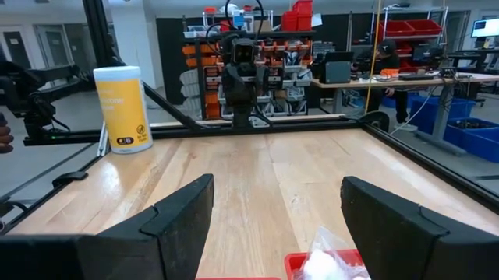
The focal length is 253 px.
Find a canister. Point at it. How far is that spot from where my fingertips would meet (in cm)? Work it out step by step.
Where the fingertips would meet: pixel (275, 183), depth ≈ 10.9 cm
Canister: pixel (120, 108), depth ≈ 53.5 cm
Forward = object depth - fingertip depth = 53.5 - 10.9 = 42.6 cm
Right of the fingertips ≈ -28.7 cm
Down from the fingertips ≈ -8.8 cm
Distance = √(forward² + right² + down²) = √(42.6² + (-28.7)² + (-8.8)²) = 52.1 cm
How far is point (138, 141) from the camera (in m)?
0.572
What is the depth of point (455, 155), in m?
2.370
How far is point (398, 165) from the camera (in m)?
0.483
